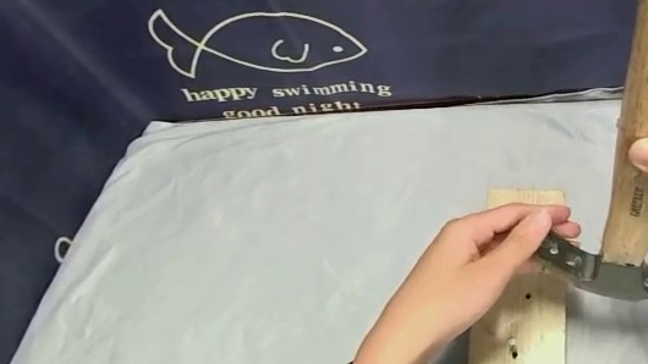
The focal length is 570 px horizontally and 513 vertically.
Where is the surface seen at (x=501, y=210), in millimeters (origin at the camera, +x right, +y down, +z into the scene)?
(124, 25, 400)

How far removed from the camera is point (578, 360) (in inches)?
18.80

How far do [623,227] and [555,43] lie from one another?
27.1 cm

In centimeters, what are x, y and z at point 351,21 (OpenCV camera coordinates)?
(2.4, -17.8, 57.4)

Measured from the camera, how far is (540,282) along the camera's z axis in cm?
49.0

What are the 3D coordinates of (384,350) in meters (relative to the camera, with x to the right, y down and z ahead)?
(0.039, 0.115, 0.378)

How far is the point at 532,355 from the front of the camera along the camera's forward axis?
461 millimetres

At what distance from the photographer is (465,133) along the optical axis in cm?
65.7

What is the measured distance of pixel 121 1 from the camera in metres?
0.626

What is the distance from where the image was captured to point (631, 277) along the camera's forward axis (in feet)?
1.255

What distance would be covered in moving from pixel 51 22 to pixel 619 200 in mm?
605

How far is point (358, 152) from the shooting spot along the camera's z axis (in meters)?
0.691

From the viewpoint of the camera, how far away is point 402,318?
0.385 meters

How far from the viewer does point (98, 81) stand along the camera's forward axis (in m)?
0.750
